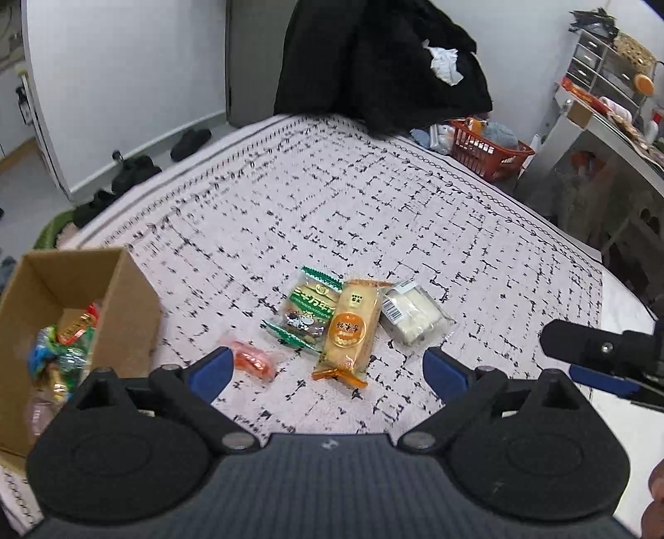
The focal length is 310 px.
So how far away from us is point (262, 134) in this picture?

49.4 cm.

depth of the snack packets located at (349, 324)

25.9 cm.

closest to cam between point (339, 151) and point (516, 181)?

Point (339, 151).

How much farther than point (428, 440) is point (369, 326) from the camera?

19.7 cm.

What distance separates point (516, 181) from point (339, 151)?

41.4 cm.

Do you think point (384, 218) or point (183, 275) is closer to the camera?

Point (183, 275).

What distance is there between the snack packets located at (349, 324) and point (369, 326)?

1.7 cm.

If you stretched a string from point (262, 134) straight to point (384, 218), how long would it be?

27.9 cm.

